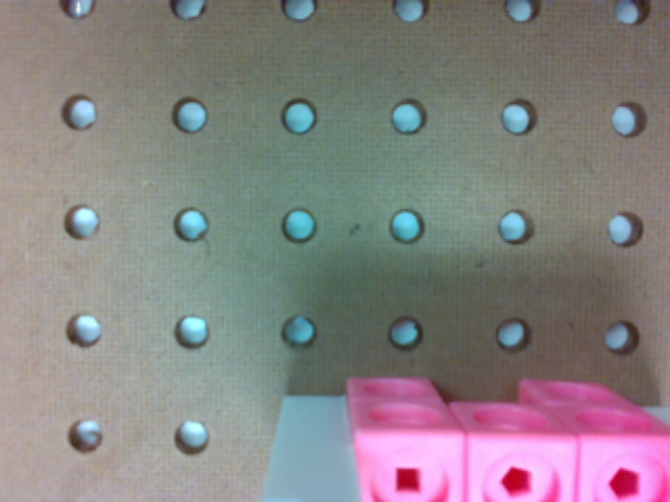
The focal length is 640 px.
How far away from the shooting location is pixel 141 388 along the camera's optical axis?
0.153 m

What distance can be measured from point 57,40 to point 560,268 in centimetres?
12.7

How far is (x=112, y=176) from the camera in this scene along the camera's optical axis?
0.492 ft

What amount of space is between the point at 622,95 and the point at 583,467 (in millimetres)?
84

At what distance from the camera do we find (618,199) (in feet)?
0.492

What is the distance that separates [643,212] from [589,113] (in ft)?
0.086

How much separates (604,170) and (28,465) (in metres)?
0.153

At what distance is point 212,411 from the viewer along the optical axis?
0.504ft

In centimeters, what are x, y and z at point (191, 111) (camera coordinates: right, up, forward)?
(-3.4, 3.2, 15.2)

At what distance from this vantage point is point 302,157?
15.0 cm

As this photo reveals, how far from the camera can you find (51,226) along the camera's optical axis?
0.151 meters

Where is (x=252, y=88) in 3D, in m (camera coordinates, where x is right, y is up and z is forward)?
(-0.019, 0.037, 0.149)

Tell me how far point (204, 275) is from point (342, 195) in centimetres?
3.8

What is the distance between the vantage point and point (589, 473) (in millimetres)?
116

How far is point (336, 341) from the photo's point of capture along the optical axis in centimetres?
15.2

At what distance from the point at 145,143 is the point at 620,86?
110 mm

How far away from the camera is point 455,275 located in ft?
0.496

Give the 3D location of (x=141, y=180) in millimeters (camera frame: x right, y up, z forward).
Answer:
(-45, 16, 150)
